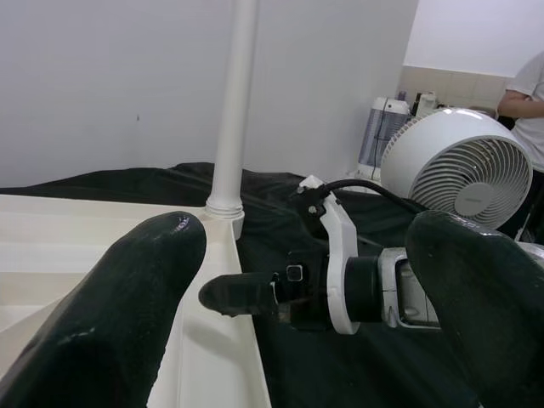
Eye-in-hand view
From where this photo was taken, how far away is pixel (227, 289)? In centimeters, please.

Roughly 26.9 centimeters.

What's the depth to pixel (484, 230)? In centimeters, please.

Roughly 8.0 centimeters.

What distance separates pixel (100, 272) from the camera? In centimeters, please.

Roughly 6.7 centimeters.

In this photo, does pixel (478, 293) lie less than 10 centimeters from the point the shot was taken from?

Yes.

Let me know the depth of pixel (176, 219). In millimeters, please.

Roughly 91 millimeters.

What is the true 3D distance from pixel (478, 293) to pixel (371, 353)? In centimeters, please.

Roughly 29.0 centimeters.

